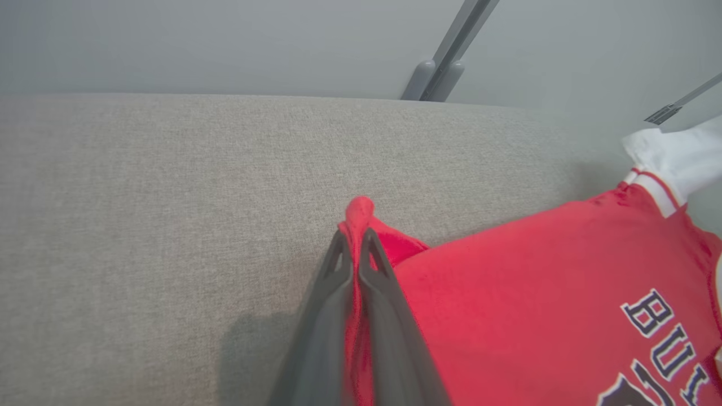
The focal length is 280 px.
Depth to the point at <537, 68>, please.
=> approximately 62.8 cm
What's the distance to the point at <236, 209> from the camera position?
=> approximately 15.7 cm
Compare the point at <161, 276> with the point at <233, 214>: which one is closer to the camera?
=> the point at <161, 276>
